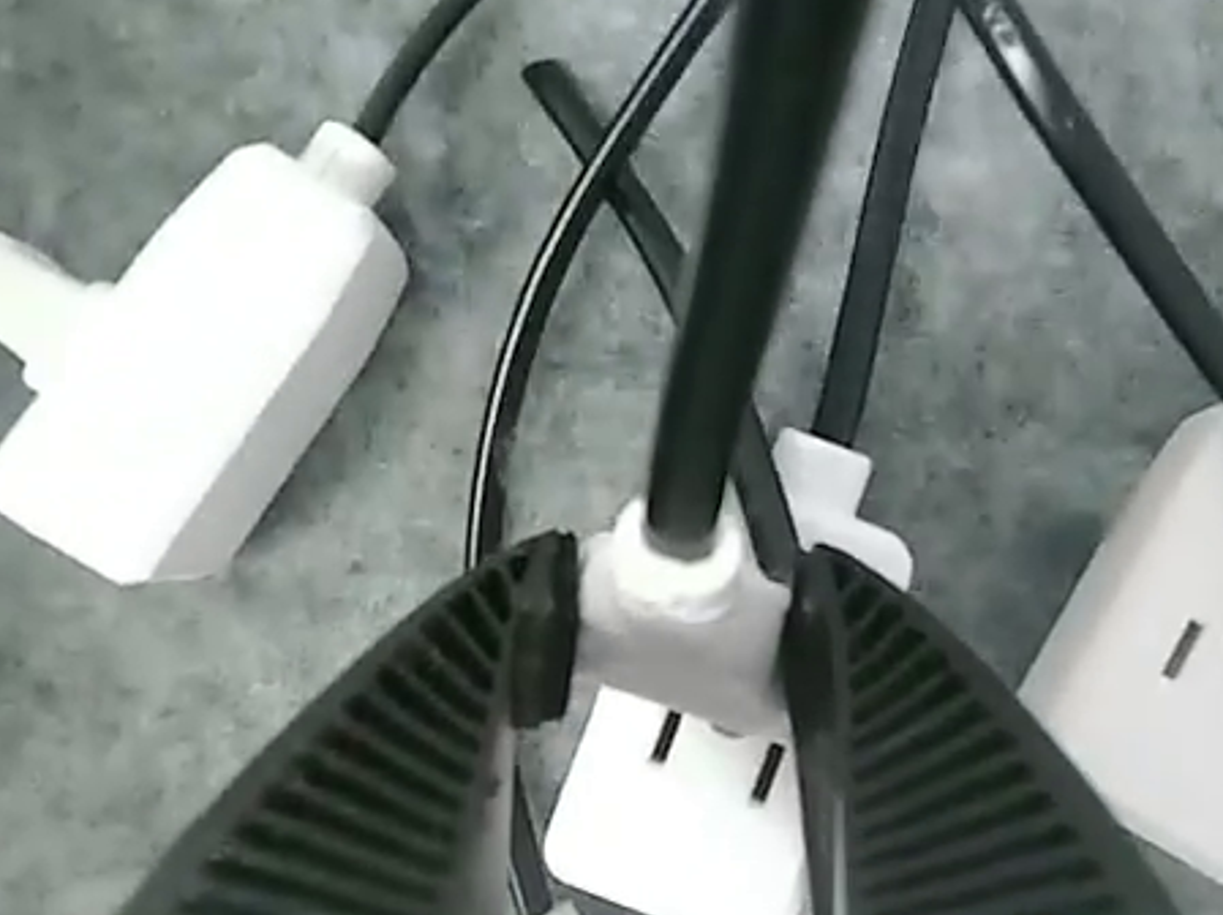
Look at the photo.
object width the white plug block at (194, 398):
0.029 m
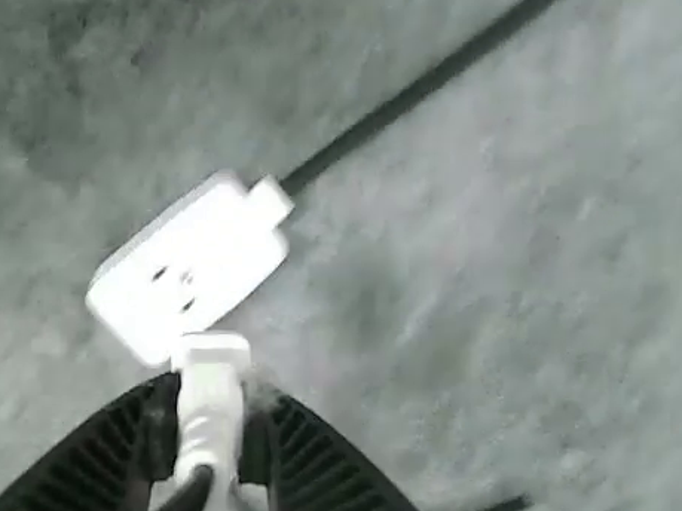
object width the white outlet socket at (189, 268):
0.035 m
